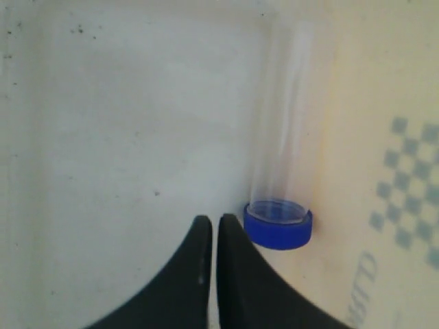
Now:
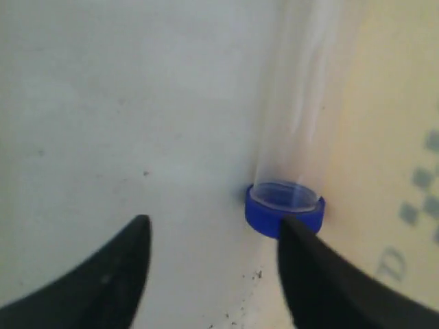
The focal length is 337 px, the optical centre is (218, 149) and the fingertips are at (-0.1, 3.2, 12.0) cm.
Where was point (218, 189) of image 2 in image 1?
[220, 206]
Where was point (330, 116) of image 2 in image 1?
[314, 140]
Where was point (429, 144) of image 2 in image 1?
[386, 162]
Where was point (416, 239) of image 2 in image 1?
[382, 242]
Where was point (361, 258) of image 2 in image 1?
[343, 260]
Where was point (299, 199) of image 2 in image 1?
[289, 212]
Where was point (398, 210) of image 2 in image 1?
[369, 219]
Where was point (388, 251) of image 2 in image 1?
[363, 254]
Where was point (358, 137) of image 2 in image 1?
[336, 157]
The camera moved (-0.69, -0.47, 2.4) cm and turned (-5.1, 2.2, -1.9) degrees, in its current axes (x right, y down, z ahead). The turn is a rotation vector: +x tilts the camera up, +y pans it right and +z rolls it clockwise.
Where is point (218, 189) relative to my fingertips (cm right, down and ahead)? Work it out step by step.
Same point in image 1: (220, 206)
Lens distortion: small
With the camera's turn undone = (220, 206) rotated by (5.1, -2.2, 1.9) degrees = (206, 175)
Shift in y = 175 - 189 = -14 px
Pixels from centre = 175 - 149 = 26 px
Depth = (focal length * move down - pixels from centre * move ahead) / shift = (337 * (-0.47) - 26 * 2.4) / (-14) = (-158.39 - 62.4) / (-14) = -220.79 / (-14) = 15.8 cm
Right of the camera = (x - centre x) * depth / focal length = (218 - 218) * 15.8 / 337 = 0.0 cm
Down from the camera = (y - centre y) * depth / focal length = (189 - 149) * 15.8 / 337 = 1.9 cm
Offset = (right, down, depth) - fingertips = (0.0, 1.9, 15.8) - (-0.1, 3.2, 12.0) = (0.1, -1.3, 3.8) cm
Would closing now pinch that exact spot? no
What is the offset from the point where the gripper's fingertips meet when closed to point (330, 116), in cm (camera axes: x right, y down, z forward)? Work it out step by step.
Same point in image 1: (314, 140)
Lens distortion: small
With the camera's turn undone = (314, 140) rotated by (5.1, -2.2, 1.9) degrees = (301, 113)
Shift in x = 301 - 330 = -29 px
Pixels from centre = 301 - 218 = 83 px
Depth = (focal length * move right - pixels from centre * move ahead) / shift = (337 * (-0.69) - 83 * 2.4) / (-29) = (-232.53 - 199.2) / (-29) = -431.73 / (-29) = 14.9 cm
Right of the camera = (x - centre x) * depth / focal length = (330 - 218) * 14.9 / 337 = 5.0 cm
Down from the camera = (y - centre y) * depth / focal length = (116 - 149) * 14.9 / 337 = -1.5 cm
Offset = (right, down, depth) - fingertips = (5.0, -1.5, 14.9) - (-0.1, 3.2, 12.0) = (5.1, -4.7, 2.9) cm
Would closing now pinch that exact spot? no
